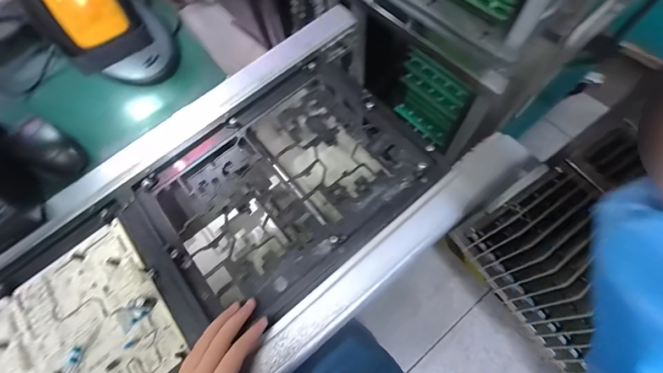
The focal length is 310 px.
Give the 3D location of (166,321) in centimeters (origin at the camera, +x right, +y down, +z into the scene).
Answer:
(-18.7, 15.3, 35.5)

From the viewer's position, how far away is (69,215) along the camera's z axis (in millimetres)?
406

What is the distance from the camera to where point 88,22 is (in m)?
0.271

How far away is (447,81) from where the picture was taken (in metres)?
0.560

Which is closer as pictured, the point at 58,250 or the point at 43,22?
the point at 58,250

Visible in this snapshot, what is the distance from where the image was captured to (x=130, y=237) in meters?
0.389

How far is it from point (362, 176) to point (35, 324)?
42.2 centimetres

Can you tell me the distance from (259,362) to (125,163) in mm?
316

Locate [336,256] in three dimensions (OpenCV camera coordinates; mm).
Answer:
(6, 80, 358)

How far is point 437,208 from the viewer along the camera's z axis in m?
0.364

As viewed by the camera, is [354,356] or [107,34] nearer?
[107,34]

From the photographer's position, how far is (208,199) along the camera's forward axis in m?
0.412

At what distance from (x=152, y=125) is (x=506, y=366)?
3.724 feet

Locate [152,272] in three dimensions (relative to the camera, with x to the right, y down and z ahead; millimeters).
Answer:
(-209, 100, 366)

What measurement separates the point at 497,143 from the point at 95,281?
516 millimetres

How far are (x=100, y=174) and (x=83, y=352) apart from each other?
218mm

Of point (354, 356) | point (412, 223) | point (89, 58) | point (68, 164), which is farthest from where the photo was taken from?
point (354, 356)

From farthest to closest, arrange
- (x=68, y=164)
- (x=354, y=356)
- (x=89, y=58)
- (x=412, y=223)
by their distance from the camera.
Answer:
(x=354, y=356) → (x=68, y=164) → (x=412, y=223) → (x=89, y=58)

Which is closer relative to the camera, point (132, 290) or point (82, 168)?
point (132, 290)

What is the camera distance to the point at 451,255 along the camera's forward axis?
110.4cm

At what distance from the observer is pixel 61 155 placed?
41.9 centimetres

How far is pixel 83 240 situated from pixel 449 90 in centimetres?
60.7

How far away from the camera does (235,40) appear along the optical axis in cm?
81.9
